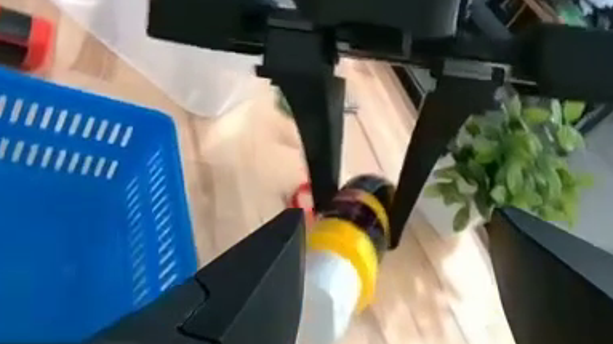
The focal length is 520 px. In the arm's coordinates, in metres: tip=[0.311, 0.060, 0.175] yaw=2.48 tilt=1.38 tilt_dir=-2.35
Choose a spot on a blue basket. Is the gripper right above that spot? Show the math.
Blue basket: pixel (37, 239)
Going straight down, the gripper lands: below the picture
Offset right in the picture ~ -0.090 m
Offset up in the picture ~ 0.115 m
Picture right, in the arm's axes = (cos(yaw), sin(yaw)) = (cos(2.48), sin(2.48)) = (-0.789, 0.614)
Picture up, in the arm's axes = (-sin(yaw), cos(yaw)) = (-0.614, -0.789)
Move = offset right * picture right + offset up * picture up = -0.090 * (-0.789, 0.614) + 0.115 * (-0.614, -0.789) = (0.000, -0.146) m
Goal = tip + move = (0.311, 0.060) + (0.000, -0.146) = (0.311, -0.086) m
Distance to move = sqrt(0.000**2 + (-0.146)**2) = 0.146 m
Lined up (within 0.02 m)? 0.146 >= 0.02, so no
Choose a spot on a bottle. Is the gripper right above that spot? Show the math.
Bottle: pixel (348, 237)
Going straight down, the gripper lands: below the picture
Offset right in the picture ~ 0.013 m
Offset up in the picture ~ 0.051 m
Picture right, in the arm's axes = (cos(yaw), sin(yaw)) = (cos(2.48), sin(2.48)) = (-0.789, 0.614)
Picture up, in the arm's axes = (-sin(yaw), cos(yaw)) = (-0.614, -0.789)
Move = offset right * picture right + offset up * picture up = 0.013 * (-0.789, 0.614) + 0.051 * (-0.614, -0.789) = (-0.042, -0.032) m
Goal = tip + move = (0.311, 0.060) + (-0.042, -0.032) = (0.269, 0.028) m
Distance to move = sqrt((-0.042)**2 + (-0.032)**2) = 0.053 m
Lined up (within 0.02 m)? 0.053 >= 0.02, so no
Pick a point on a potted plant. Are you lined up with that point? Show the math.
Potted plant: pixel (503, 168)
Going straight down, the gripper lands: below the picture
Offset right in the picture ~ 0.198 m
Offset up in the picture ~ 0.291 m
Picture right, in the arm's axes = (cos(yaw), sin(yaw)) = (cos(2.48), sin(2.48)) = (-0.789, 0.614)
Picture up, in the arm's axes = (-sin(yaw), cos(yaw)) = (-0.614, -0.789)
Move = offset right * picture right + offset up * picture up = 0.198 * (-0.789, 0.614) + 0.291 * (-0.614, -0.789) = (-0.335, -0.108) m
Goal = tip + move = (0.311, 0.060) + (-0.335, -0.108) = (-0.024, -0.048) m
Distance to move = sqrt((-0.335)**2 + (-0.108)**2) = 0.352 m
Lined up (within 0.02 m)? 0.352 >= 0.02, so no
